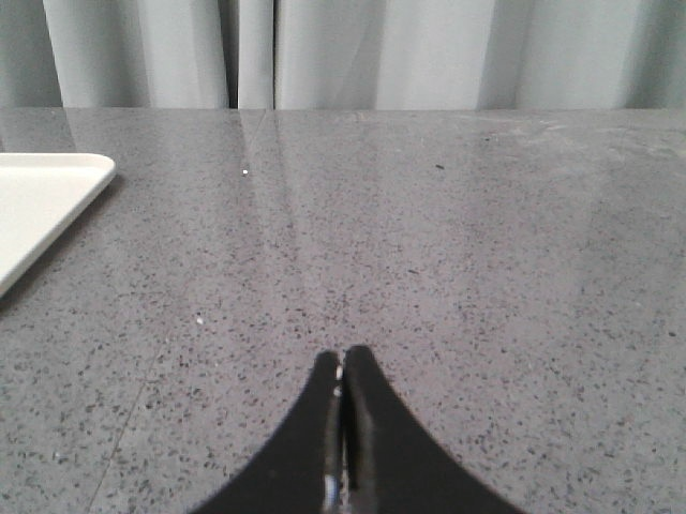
### Assess if point (32, 344) is at a larger distance from the camera than point (482, 212).
[A] No
[B] Yes
A

### How far off is point (167, 344) from point (32, 344)?
[A] 0.037 m
[B] 0.023 m
[C] 0.098 m
[D] 0.060 m
D

### What's the camera depth reading for point (508, 349)?
[A] 0.241 m
[B] 0.653 m
[C] 0.397 m
[D] 0.146 m
A

### When you look at this photo, can you tell me which of the two, point (626, 446) or point (167, 344), is positioned farther away from the camera that took it?
[A] point (626, 446)
[B] point (167, 344)
B

### I need to know: is point (306, 337) over 0.5 m from the camera?
[A] Yes
[B] No
B

### Range to point (482, 169)?
[A] 0.444 m
[B] 0.665 m
A

